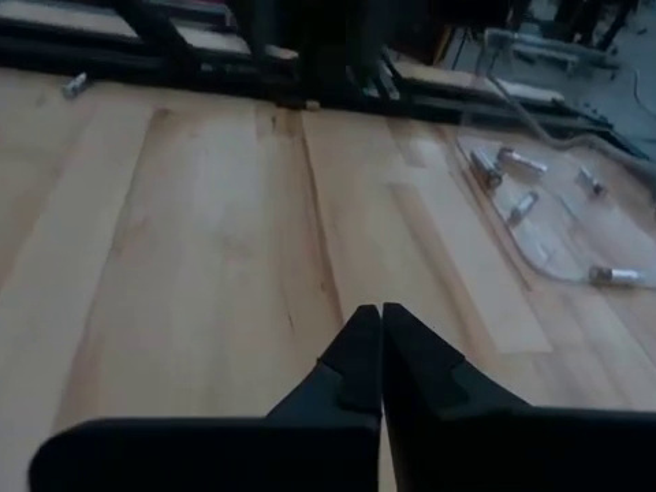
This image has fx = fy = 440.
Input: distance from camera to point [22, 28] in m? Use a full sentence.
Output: Point [22, 28] lies at roughly 0.420 meters from the camera.
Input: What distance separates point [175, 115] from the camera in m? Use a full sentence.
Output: Point [175, 115] is at a depth of 0.401 meters.
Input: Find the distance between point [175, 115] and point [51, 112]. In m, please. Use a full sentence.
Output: distance from point [175, 115] to point [51, 112] is roughly 0.098 meters
